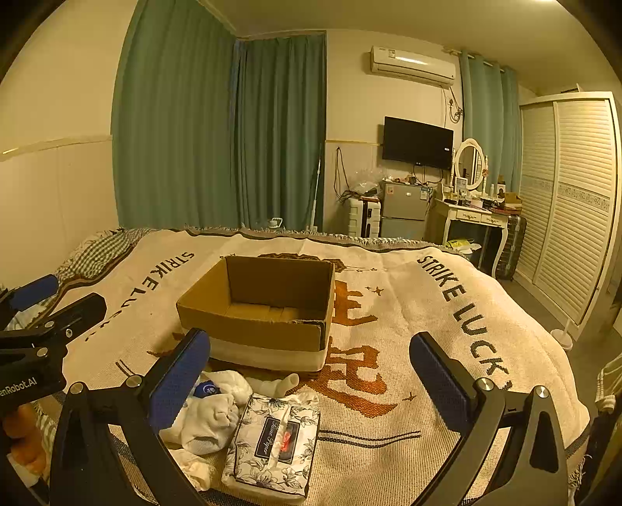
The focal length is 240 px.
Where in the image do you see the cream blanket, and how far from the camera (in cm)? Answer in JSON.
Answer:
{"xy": [407, 330], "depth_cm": 39.6}

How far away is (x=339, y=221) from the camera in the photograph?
7.792ft

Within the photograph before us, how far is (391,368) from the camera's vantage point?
0.335 metres

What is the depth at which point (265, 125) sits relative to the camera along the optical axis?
2.145m

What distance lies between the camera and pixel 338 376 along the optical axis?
0.328 m

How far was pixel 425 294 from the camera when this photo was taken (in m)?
0.442

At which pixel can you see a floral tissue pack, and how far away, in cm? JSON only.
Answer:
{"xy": [273, 443], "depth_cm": 18.3}

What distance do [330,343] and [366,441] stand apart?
199 millimetres

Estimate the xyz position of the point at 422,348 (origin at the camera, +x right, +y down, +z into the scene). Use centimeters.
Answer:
(5.0, 3.8, 9.3)

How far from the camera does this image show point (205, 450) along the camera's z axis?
0.181m

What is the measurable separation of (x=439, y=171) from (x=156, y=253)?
2412 millimetres

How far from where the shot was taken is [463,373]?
0.069 meters

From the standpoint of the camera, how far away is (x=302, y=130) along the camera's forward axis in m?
2.135

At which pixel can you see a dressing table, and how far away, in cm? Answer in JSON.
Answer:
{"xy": [472, 217], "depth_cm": 176.2}

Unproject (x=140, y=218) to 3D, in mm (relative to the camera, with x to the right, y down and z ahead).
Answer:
(-967, -245, 1103)

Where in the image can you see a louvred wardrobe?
(571,201)

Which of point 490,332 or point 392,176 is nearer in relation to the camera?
point 490,332

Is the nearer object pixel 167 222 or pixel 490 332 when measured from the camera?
pixel 490 332

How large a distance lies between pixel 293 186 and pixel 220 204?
29.55 inches

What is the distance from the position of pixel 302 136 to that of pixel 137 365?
2355mm

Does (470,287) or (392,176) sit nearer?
(470,287)
